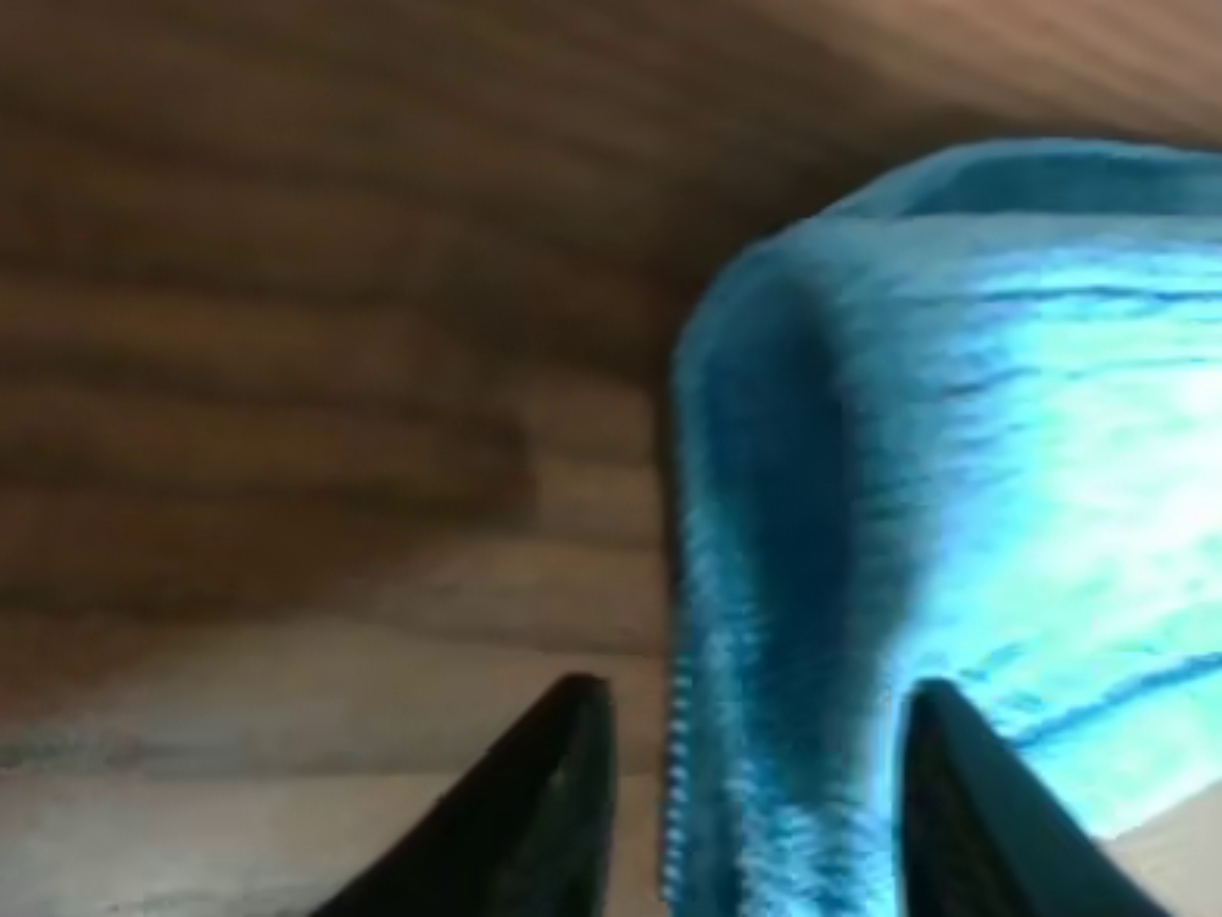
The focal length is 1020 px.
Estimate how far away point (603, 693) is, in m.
0.09
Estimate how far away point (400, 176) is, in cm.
10.2
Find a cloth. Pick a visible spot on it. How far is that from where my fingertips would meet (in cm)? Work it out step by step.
Where the fingertips would meet: pixel (738, 726), depth ~ 9.5 cm
Cloth: pixel (1167, 425), depth ~ 15.9 cm
Forward = object depth - fingertip depth = 15.9 - 9.5 = 6.4 cm
Right of the fingertips ~ 6.7 cm
Down from the fingertips ~ -2.5 cm
Straight-line distance = sqrt(forward**2 + right**2 + down**2) = sqrt(6.4**2 + 6.7**2 + (-2.5)**2) = 9.6 cm
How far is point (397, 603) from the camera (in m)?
0.11
